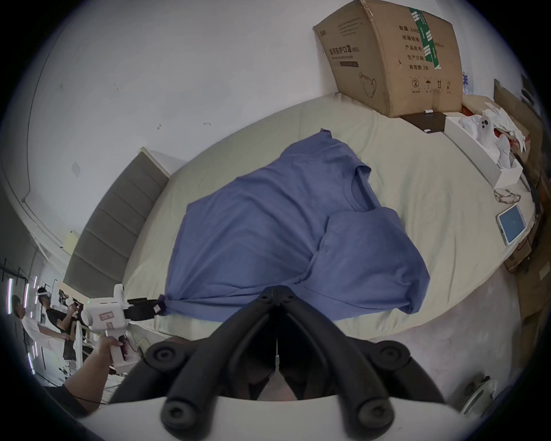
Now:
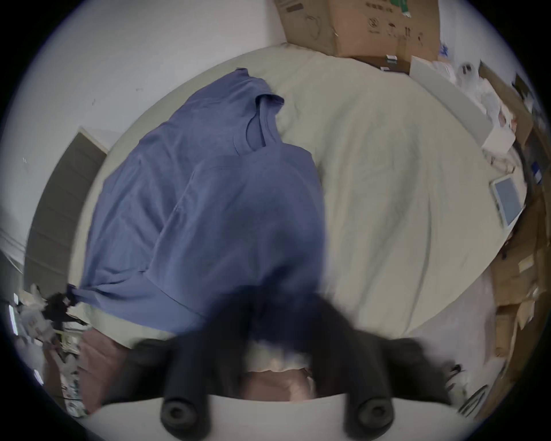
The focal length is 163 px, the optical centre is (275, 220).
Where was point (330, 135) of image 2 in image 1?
[404, 199]
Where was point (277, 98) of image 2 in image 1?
[366, 168]
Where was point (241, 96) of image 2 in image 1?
[338, 160]
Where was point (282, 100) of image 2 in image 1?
[369, 169]
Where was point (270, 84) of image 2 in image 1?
[353, 150]
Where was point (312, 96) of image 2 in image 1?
[387, 166]
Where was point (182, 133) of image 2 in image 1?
[291, 181]
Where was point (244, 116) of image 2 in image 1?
[345, 178]
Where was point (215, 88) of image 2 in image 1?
[309, 146]
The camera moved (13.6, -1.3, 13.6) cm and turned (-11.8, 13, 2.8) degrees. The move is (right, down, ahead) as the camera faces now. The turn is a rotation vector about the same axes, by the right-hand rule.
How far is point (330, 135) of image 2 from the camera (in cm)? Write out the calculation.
Same point in image 1: (404, 199)
Lens distortion: too large to triangulate
Estimated depth: about 17.6 cm
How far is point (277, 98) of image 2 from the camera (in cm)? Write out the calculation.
Same point in image 1: (366, 168)
Lens distortion: too large to triangulate
Estimated depth: about 22.1 cm
